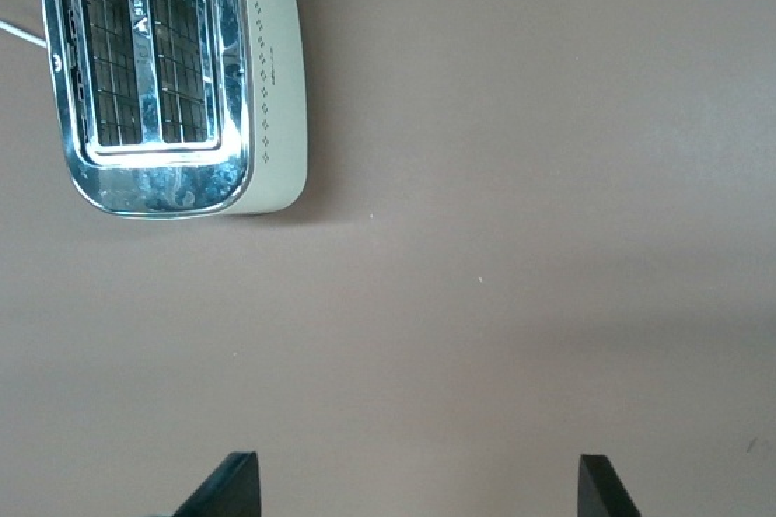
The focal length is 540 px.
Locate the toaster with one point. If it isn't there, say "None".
170,79
